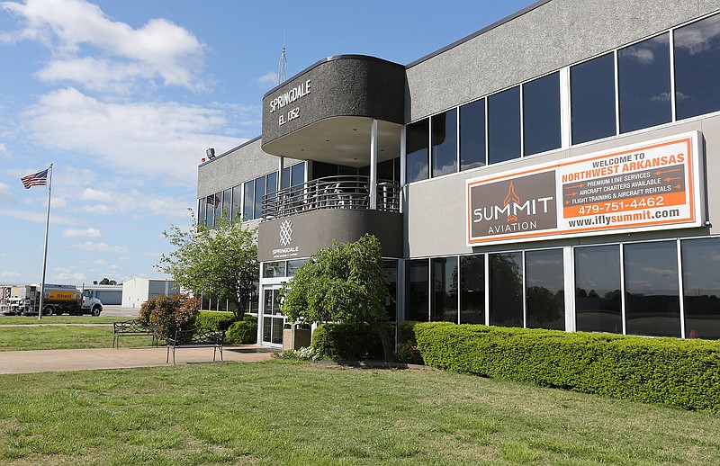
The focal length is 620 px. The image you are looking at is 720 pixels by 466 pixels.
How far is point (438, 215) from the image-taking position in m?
17.1

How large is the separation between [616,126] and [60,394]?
461 inches

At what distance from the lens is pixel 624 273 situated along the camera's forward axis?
1238cm

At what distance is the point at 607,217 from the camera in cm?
1263

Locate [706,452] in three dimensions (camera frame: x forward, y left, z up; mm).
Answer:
(7438, -4133, -2617)

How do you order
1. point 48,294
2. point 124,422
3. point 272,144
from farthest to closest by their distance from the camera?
point 48,294, point 272,144, point 124,422

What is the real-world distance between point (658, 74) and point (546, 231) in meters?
3.90

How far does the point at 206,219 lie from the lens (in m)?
33.9

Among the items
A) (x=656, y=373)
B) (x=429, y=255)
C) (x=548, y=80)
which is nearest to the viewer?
(x=656, y=373)

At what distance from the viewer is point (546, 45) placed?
14.6m

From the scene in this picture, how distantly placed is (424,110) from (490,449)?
12.3m

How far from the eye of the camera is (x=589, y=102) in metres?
13.6

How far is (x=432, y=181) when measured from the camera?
17406 mm

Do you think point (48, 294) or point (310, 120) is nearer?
point (310, 120)

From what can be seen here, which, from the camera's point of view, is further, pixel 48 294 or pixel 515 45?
pixel 48 294

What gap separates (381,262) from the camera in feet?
55.3

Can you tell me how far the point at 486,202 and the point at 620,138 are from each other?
144 inches

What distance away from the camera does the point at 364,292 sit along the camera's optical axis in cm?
1530

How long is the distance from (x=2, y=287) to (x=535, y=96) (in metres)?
60.1

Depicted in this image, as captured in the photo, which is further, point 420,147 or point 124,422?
point 420,147

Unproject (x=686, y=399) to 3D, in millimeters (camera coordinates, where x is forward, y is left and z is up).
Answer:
(10148, -5316, -2720)

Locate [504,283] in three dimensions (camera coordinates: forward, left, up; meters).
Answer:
(14.87, -3.45, -1.21)

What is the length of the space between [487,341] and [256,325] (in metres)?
11.8
